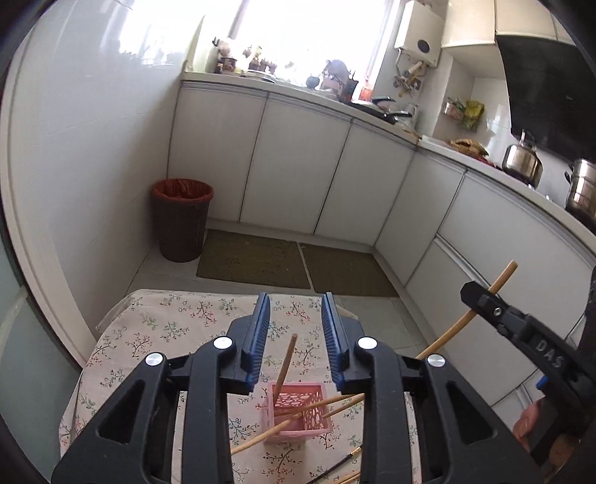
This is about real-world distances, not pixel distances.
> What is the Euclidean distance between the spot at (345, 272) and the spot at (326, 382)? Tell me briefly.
839 millimeters
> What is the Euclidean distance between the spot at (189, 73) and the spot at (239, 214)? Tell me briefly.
732 millimeters
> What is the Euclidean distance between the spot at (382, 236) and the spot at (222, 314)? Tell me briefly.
1095 millimeters
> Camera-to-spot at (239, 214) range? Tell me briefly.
Depth: 1117 millimeters.
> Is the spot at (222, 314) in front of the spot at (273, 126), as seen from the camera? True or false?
True.
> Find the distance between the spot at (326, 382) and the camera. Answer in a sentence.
The spot at (326, 382) sits about 368 millimeters away.
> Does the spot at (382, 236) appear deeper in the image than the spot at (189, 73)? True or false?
True.
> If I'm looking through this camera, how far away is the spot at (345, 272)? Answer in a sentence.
It's about 1176 millimeters away.
